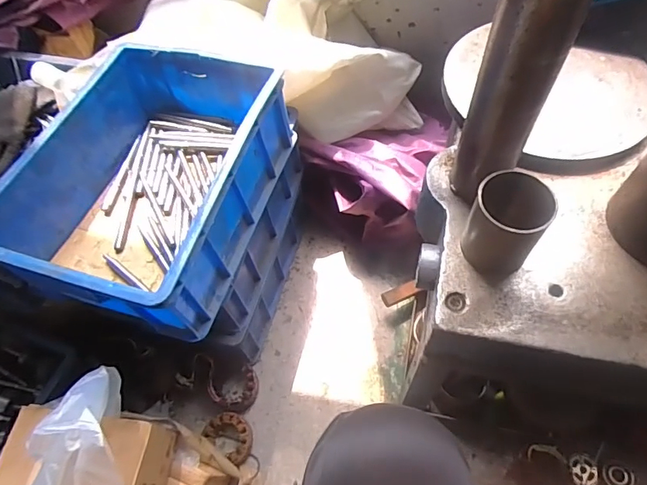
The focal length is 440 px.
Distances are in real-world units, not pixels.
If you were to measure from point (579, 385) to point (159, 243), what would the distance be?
0.700 metres

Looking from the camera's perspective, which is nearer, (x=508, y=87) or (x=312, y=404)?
(x=508, y=87)

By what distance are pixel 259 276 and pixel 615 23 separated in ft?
2.227

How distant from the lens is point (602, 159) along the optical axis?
1.700 ft

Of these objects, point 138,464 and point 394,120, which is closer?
point 138,464

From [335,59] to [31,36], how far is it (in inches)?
22.30

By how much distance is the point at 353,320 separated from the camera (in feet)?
2.935

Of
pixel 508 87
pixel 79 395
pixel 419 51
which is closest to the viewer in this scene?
pixel 508 87

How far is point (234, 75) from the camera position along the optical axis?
0.683 m

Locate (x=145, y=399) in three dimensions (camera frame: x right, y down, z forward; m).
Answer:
(-0.317, 0.280, 0.793)

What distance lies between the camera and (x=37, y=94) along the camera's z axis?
0.731 metres

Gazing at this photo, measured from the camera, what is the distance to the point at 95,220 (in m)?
0.700

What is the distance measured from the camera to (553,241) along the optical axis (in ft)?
1.504

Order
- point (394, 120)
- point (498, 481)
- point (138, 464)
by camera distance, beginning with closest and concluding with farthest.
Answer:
1. point (138, 464)
2. point (498, 481)
3. point (394, 120)

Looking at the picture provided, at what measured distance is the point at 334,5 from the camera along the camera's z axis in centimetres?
83.9

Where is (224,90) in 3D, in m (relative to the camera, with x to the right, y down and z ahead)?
(-0.162, -0.249, 0.721)

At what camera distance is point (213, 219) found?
21.77 inches

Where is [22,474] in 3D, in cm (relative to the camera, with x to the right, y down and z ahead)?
(-37.3, 28.8, 55.9)

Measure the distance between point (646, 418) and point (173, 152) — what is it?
2.903ft

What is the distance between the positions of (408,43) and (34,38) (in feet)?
2.480

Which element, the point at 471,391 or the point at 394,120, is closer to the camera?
the point at 471,391

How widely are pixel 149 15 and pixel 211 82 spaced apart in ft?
0.724

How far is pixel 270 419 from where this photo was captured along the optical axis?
81.3cm
